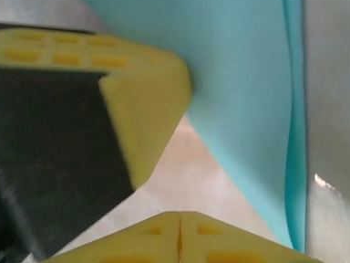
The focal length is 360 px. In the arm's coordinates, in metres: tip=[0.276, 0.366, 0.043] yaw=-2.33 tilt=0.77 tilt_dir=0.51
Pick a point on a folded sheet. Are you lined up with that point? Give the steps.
Folded sheet: at (234, 52)
Going straight down, the gripper lands at: (250, 182)
Offset right in the picture ≈ -0.007 m
Offset up in the picture ≈ 0.042 m
Picture right, in the arm's axes = (cos(yaw), sin(yaw)) = (cos(-2.33), sin(-2.33)) = (-0.688, -0.725)
Picture up, in the arm's axes = (-sin(yaw), cos(yaw)) = (0.725, -0.688)
Move = offset right × picture right + offset up × picture up = -0.007 × (-0.688, -0.725) + 0.042 × (0.725, -0.688) = (0.035, -0.024) m
Goal = tip + move = (0.276, 0.366) + (0.035, -0.024) = (0.311, 0.342) m
Length of the move = √(0.035² + (-0.024)²) = 0.042 m
Lined up (within 0.02 m)? 0.042 ≥ 0.02, so no
